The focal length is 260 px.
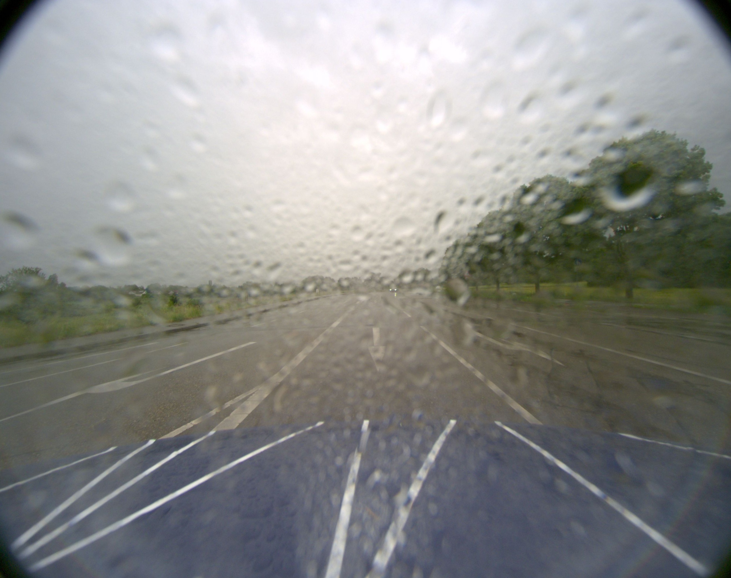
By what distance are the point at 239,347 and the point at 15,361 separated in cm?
596

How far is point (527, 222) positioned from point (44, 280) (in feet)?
177

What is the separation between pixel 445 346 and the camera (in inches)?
266

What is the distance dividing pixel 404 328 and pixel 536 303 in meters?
13.8

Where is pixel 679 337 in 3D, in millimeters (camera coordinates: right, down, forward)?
(8746, 1287, 7187)

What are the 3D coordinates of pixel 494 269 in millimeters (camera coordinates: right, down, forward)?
(18397, -3185, 37038)

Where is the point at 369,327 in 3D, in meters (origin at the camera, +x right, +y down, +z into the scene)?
(0.10, 1.42, 10.27)

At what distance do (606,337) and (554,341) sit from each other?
1819 mm

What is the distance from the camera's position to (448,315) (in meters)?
13.2

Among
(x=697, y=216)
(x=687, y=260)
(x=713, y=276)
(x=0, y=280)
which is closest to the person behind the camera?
(x=697, y=216)

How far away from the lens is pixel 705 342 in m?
6.60

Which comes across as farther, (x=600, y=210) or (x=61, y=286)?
(x=61, y=286)

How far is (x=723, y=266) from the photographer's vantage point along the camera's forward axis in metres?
35.0

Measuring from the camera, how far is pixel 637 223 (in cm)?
1601

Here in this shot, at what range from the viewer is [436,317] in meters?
12.6

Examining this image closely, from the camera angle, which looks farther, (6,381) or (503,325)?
(503,325)

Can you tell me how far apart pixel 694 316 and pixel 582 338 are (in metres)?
9.07

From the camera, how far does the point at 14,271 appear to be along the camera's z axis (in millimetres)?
29584

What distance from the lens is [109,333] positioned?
10.7m

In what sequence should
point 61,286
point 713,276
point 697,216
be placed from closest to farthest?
1. point 697,216
2. point 61,286
3. point 713,276

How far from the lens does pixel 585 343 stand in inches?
263

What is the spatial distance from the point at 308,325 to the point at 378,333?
13.6 ft

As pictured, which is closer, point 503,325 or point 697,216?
point 503,325
